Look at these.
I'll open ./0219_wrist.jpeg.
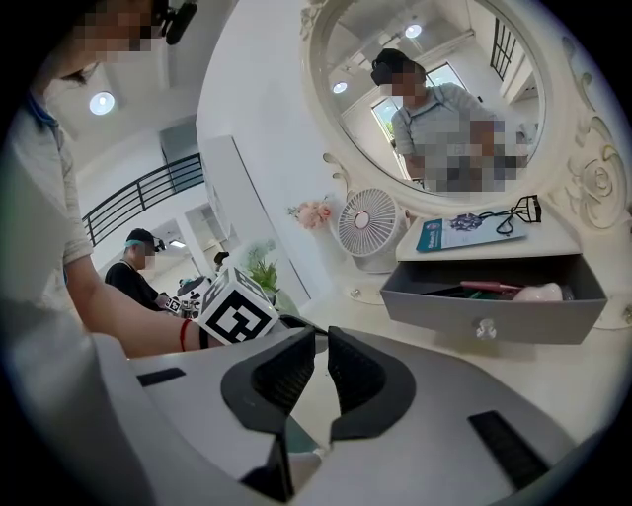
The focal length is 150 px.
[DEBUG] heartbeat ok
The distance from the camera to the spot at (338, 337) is 0.088 metres.
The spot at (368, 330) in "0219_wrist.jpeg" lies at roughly 0.299 metres from the camera.
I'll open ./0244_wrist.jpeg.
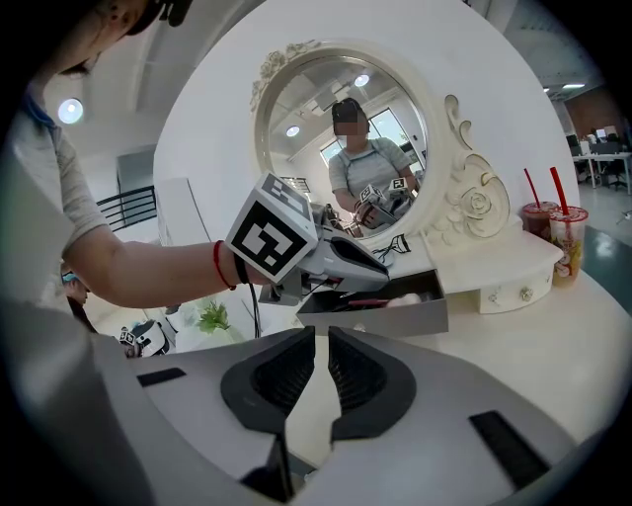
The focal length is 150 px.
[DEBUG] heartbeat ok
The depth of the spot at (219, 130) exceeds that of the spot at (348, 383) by 0.476 metres.
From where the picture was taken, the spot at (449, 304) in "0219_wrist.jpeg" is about 0.114 metres away.
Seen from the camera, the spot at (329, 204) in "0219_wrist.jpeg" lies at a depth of 0.449 metres.
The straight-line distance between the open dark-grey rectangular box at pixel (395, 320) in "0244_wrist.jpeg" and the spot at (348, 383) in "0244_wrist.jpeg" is 0.124 metres.
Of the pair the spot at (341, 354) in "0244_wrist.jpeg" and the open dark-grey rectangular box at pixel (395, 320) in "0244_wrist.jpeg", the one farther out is the open dark-grey rectangular box at pixel (395, 320) in "0244_wrist.jpeg".
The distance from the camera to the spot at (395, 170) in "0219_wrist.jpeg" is 0.305 metres.
